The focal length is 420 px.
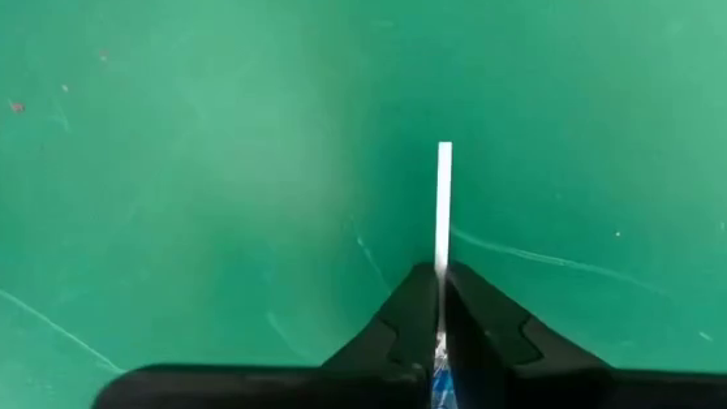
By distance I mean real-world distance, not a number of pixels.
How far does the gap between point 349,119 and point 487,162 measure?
0.036 metres

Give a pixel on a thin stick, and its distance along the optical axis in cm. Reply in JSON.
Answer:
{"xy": [444, 207], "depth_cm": 10.6}

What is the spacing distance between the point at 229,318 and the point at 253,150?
45 millimetres

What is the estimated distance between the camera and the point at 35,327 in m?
0.117

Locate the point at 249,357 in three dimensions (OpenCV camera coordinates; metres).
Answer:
(-0.031, 0.041, 0.114)

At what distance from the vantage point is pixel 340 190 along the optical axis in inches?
4.23

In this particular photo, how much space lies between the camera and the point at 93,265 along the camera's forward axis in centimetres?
11.4

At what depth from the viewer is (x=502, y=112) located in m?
0.102

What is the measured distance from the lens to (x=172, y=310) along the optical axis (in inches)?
4.49

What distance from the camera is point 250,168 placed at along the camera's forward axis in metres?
0.108

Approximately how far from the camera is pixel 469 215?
106 mm

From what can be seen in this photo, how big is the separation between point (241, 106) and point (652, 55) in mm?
101

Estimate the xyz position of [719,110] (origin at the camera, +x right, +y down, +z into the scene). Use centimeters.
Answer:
(8.7, -2.3, 9.9)

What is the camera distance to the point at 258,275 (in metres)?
0.111

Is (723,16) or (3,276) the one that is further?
(3,276)

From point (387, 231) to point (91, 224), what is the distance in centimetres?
7.7
